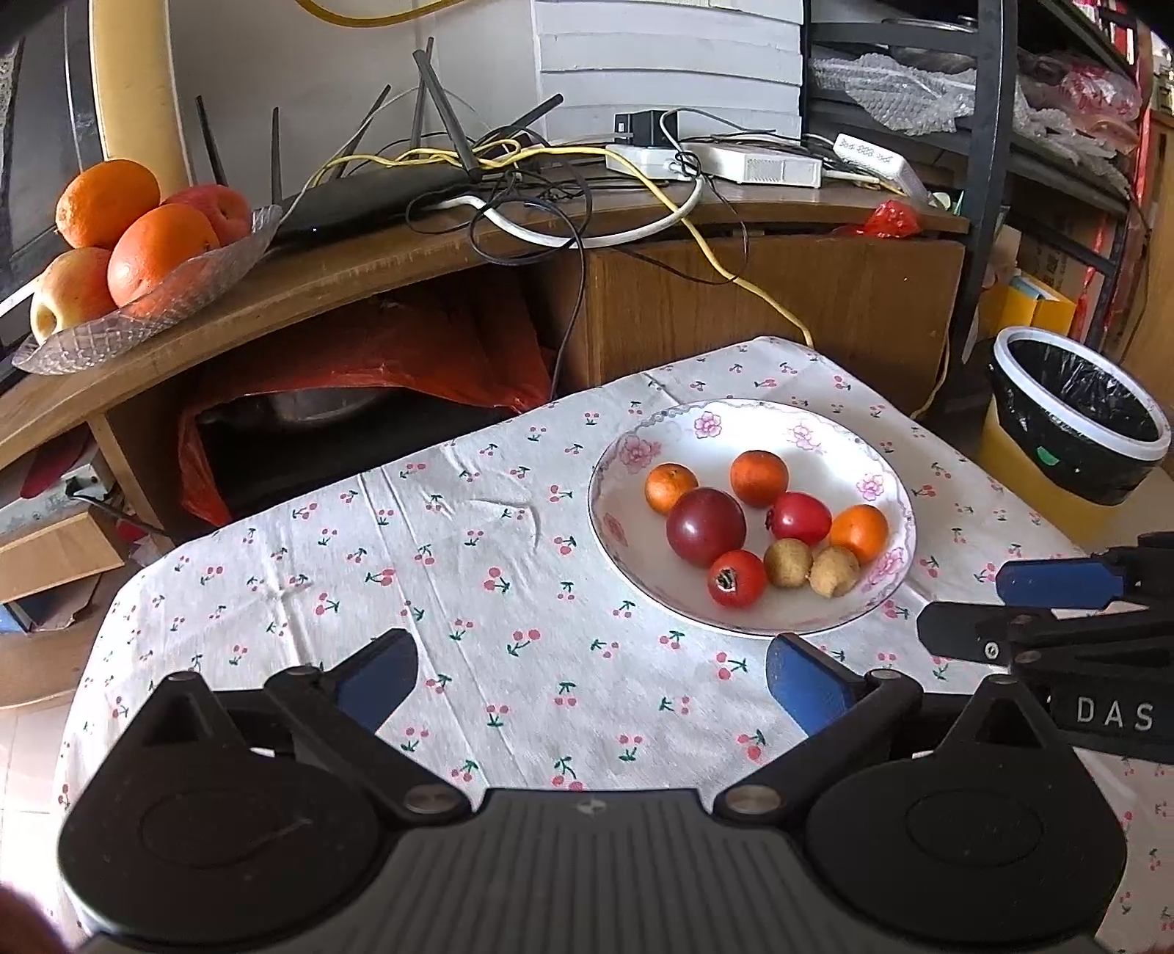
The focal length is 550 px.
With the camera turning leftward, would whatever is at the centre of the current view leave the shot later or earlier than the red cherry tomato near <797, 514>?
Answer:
Later
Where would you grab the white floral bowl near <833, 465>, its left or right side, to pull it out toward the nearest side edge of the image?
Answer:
Right
